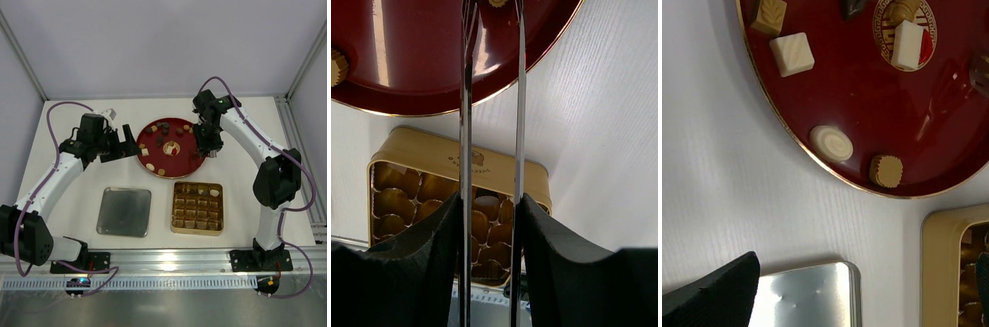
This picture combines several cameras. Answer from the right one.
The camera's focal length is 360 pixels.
**Is the closest approach of the TCP's axis to the cream swirl round at pixel (831, 142) within 2 in? Return a boolean.**
False

**How far in the gripper's pointing direction does the cream swirl round at pixel (831, 142) lie beyond the fingertips (inches)? Use a full sentence.**
The axial distance from the jaws to the cream swirl round at pixel (831, 142) is 6.0 in.

**What distance is the gridded tin at pixel (939, 269) from the camera at (inches)? Use a full sentence.**
From where the picture was taken, the gridded tin at pixel (939, 269) is about 14.0 in away.

